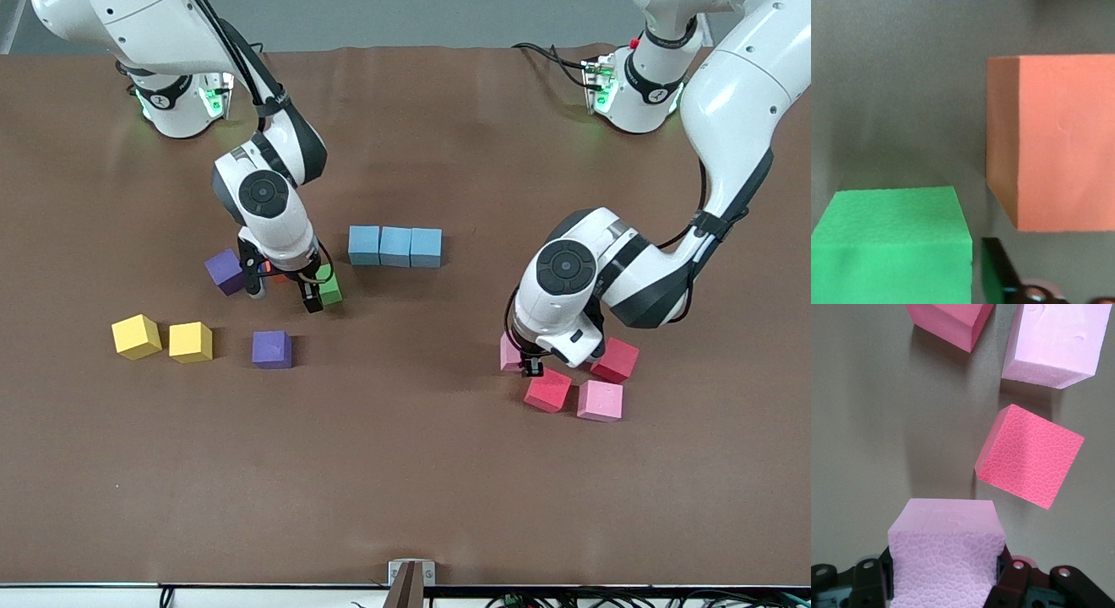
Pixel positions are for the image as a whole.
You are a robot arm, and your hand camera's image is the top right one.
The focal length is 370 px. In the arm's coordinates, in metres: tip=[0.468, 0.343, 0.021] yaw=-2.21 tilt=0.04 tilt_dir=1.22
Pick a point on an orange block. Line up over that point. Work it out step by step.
Orange block: at (1092, 143)
Going straight down, the gripper lands at: (885, 248)
Offset right in the image ≈ 0.074 m
Offset up in the image ≈ 0.054 m
Image right, in the arm's axes = (cos(yaw), sin(yaw)) = (cos(-2.21), sin(-2.21)) = (-0.597, -0.803)
Image up, in the arm's axes = (-sin(yaw), cos(yaw)) = (0.803, -0.597)
Move = offset right · image right + offset up · image up = 0.074 · (-0.597, -0.803) + 0.054 · (0.803, -0.597) = (-0.001, -0.092) m
Goal = tip + move = (0.468, 0.343) + (-0.001, -0.092) = (0.467, 0.251) m
Distance to move = √((-0.001)² + (-0.092)²) = 0.092 m
Lined up before the move (within 0.02 m)? 0.092 ≥ 0.02, so no
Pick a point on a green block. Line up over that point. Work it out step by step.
Green block: at (889, 266)
Going straight down, the gripper lands at: (885, 248)
Offset right in the image ≈ 0.005 m
Offset up in the image ≈ 0.011 m (as if seen from straight overhead; perspective puts the point's pixel below the landing spot)
Image right, in the arm's axes = (cos(yaw), sin(yaw)) = (cos(-2.21), sin(-2.21)) = (-0.597, -0.803)
Image up, in the arm's axes = (-sin(yaw), cos(yaw)) = (0.803, -0.597)
Move = offset right · image right + offset up · image up = 0.005 · (-0.597, -0.803) + 0.011 · (0.803, -0.597) = (0.006, -0.011) m
Goal = tip + move = (0.468, 0.343) + (0.006, -0.011) = (0.474, 0.332) m
Distance to move = √(0.006² + (-0.011)²) = 0.013 m
Lined up before the move (within 0.02 m)? 0.013 < 0.02, so yes
